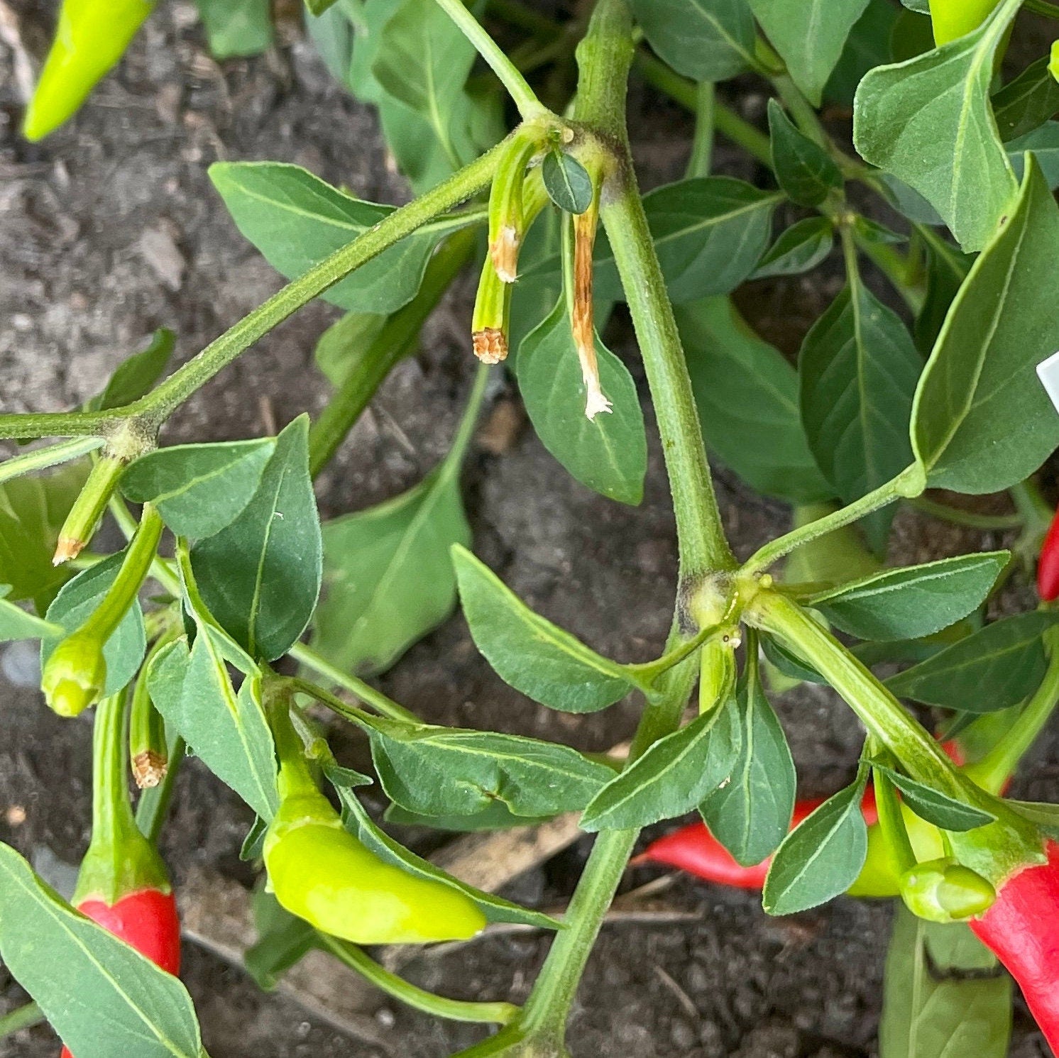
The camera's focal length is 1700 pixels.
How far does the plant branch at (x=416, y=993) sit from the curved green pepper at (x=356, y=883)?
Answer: About 0.075 m.
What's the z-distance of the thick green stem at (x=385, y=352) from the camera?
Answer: About 0.290 m.
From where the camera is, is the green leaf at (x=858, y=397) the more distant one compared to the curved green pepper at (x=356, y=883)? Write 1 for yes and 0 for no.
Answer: 1
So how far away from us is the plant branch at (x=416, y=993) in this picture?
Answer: About 0.266 m.
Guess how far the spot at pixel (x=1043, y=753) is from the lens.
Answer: About 0.317 m.
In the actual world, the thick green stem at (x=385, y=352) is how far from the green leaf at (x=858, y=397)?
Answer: About 0.080 m.
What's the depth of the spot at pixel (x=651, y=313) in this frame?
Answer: About 0.243 m.
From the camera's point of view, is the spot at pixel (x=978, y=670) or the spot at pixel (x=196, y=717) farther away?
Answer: The spot at pixel (x=978, y=670).
